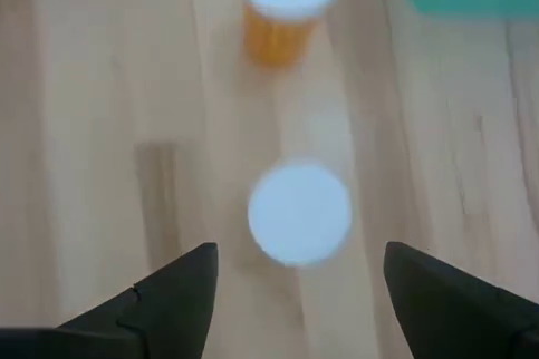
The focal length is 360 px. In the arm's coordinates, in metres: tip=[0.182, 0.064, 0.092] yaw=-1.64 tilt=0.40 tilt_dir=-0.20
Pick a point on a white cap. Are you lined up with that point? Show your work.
White cap: pixel (300, 202)
Where the gripper would land: (284, 239)
Offset right in the picture ≈ 0.007 m
Offset up in the picture ≈ 0.017 m
Picture right, in the arm's axes = (cos(yaw), sin(yaw)) = (cos(-1.64), sin(-1.64)) = (-0.069, -0.998)
Picture up, in the arm's axes = (-sin(yaw), cos(yaw)) = (0.998, -0.069)
Move = offset right × picture right + offset up × picture up = 0.007 × (-0.069, -0.998) + 0.017 × (0.998, -0.069) = (0.016, -0.008) m
New position = tip + move = (0.182, 0.064) + (0.016, -0.008) = (0.198, 0.056) m
Length of the move = √(0.016² + (-0.008)²) = 0.018 m
Lined up (within 0.02 m)? 0.018 < 0.02, so yes
